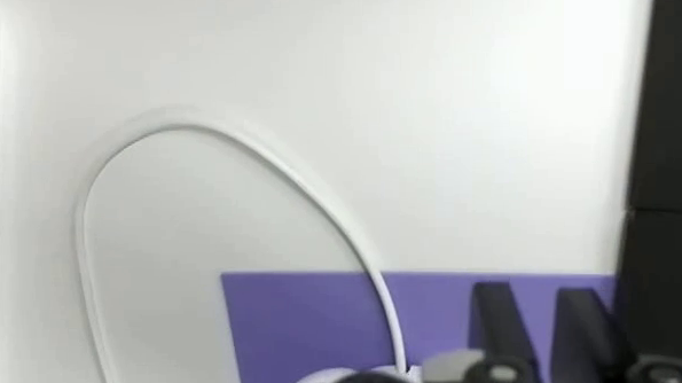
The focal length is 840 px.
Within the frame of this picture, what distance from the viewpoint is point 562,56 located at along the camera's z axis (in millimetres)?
452

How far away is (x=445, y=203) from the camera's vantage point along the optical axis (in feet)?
1.639

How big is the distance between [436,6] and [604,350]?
1.152ft

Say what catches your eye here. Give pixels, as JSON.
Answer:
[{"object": "cord", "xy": [87, 257]}]

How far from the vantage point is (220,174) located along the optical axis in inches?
21.16

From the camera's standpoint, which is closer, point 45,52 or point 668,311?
point 668,311

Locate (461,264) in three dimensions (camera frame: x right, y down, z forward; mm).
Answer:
(74, 45, 509)

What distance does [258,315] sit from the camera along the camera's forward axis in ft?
1.853

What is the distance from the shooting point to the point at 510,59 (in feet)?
1.511

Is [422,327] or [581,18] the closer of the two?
[581,18]

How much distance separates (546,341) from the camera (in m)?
0.508

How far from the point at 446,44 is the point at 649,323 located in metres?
0.201

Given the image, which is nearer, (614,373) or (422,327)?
(614,373)

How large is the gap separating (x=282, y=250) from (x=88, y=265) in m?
0.146

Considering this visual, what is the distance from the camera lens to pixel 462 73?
471mm

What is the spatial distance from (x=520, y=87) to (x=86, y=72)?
26.9 cm

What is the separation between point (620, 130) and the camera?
45.5 cm

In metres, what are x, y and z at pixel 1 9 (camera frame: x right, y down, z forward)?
(-0.209, -0.112, 0.543)
